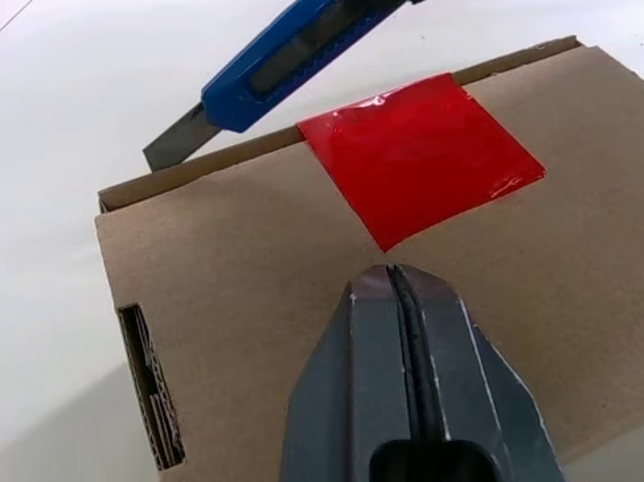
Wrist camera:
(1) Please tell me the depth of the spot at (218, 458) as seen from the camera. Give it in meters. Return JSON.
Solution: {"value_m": 0.086}
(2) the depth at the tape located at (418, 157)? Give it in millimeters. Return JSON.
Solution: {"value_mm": 132}
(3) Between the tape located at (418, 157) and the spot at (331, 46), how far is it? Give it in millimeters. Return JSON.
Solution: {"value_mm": 34}
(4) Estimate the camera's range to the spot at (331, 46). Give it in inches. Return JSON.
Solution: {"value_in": 4.9}
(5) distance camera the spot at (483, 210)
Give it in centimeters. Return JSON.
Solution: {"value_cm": 11.8}
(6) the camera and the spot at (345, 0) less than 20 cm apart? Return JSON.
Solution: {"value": true}
